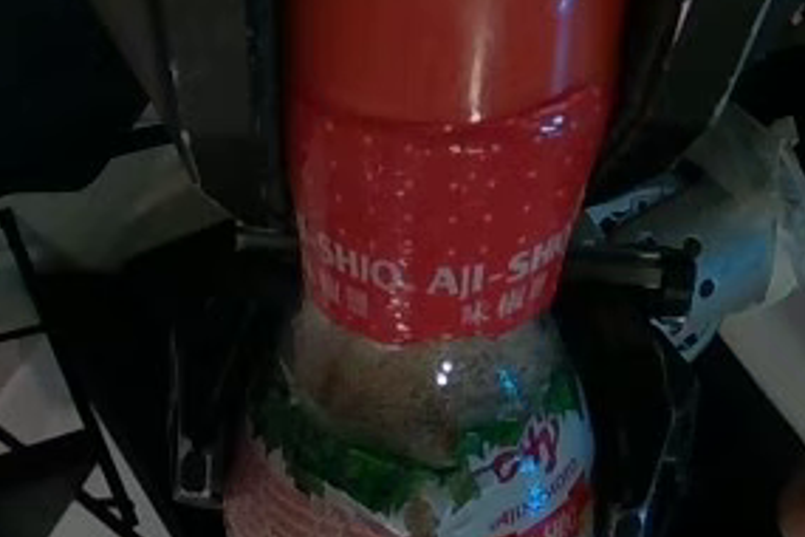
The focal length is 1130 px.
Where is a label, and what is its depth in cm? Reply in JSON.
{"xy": [436, 227], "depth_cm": 7.9}
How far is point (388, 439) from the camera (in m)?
0.102
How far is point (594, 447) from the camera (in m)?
0.124
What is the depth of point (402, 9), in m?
0.068
